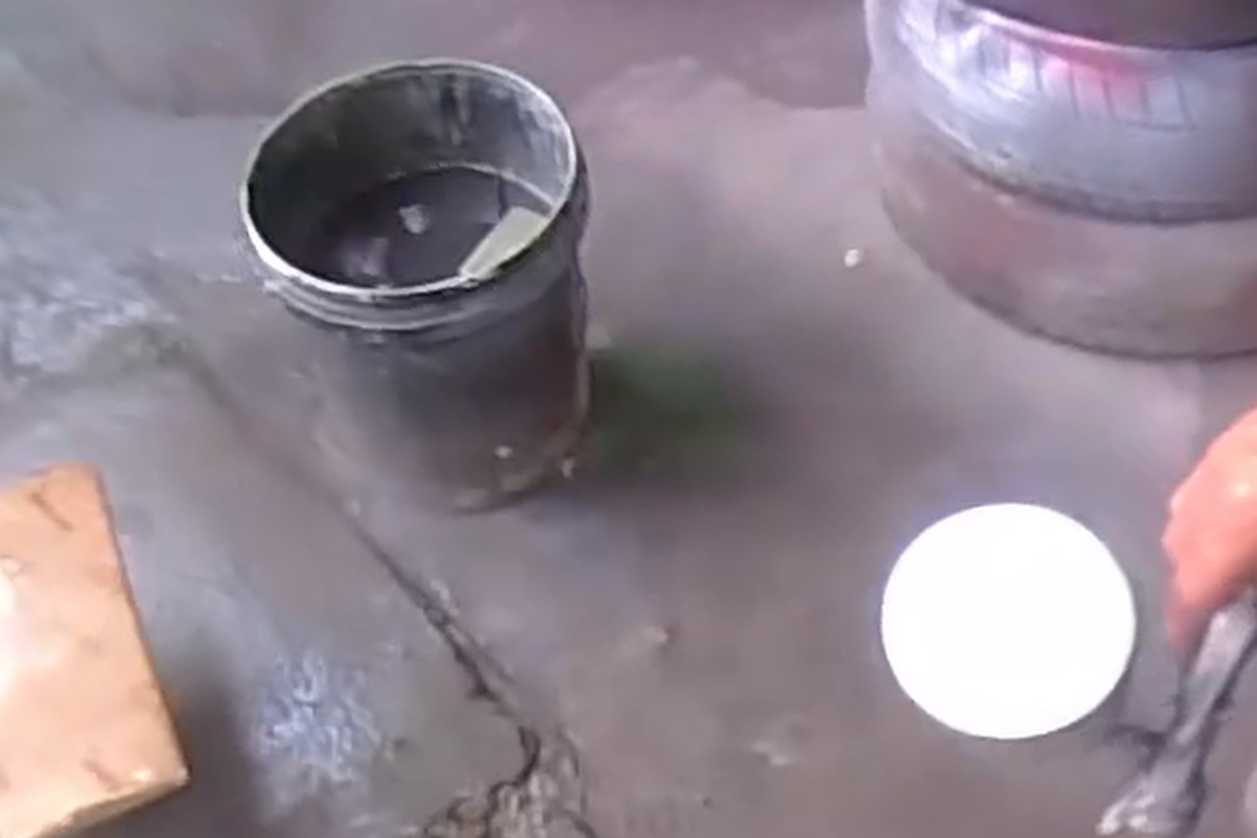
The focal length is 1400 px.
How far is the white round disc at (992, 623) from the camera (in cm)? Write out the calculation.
Opposite edges: (879, 621), (1138, 621)
True size ≈ 8.9 cm
Size in pixels = 1138 − 879 = 259 px
Distance from the camera = focal length × true size ÷ size in pixels = 1400 × 8.9 ÷ 259 = 48.1 cm
